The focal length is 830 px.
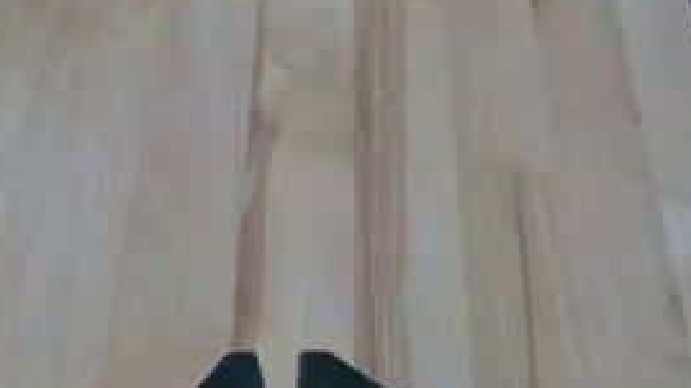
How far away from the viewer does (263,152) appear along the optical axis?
35.8 centimetres

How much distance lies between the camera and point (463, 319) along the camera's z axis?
0.340 m

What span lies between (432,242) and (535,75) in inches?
4.56

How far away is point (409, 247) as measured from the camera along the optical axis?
351mm

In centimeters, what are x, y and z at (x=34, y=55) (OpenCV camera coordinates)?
(-13.8, -6.2, 35.4)

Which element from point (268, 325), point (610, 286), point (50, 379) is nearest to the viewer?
point (50, 379)

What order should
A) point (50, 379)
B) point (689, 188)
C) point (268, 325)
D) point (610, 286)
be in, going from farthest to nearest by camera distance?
1. point (689, 188)
2. point (610, 286)
3. point (268, 325)
4. point (50, 379)

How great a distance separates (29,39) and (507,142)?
22.1 cm

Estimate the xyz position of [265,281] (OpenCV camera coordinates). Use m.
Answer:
(-0.032, 0.034, 0.325)

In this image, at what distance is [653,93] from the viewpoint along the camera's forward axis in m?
0.437

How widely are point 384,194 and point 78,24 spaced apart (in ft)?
0.518

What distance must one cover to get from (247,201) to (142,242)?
0.048 metres

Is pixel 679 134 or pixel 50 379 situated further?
pixel 679 134

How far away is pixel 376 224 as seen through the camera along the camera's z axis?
0.353 meters

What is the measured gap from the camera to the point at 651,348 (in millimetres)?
356

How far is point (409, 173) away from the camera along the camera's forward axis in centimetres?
37.2

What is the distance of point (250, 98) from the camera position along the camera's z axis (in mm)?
372

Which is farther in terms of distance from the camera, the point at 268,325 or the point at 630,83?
the point at 630,83

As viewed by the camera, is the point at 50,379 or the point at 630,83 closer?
the point at 50,379

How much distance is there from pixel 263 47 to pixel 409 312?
0.466 ft

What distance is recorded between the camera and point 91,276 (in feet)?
1.003

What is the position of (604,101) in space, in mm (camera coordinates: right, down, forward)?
(120, -43, 427)

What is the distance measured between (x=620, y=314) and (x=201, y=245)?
173 mm
